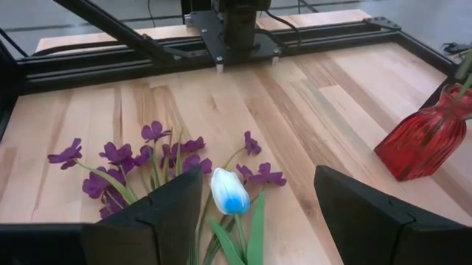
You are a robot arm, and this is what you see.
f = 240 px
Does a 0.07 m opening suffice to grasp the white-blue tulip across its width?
Yes
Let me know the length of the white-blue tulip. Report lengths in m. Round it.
0.05 m
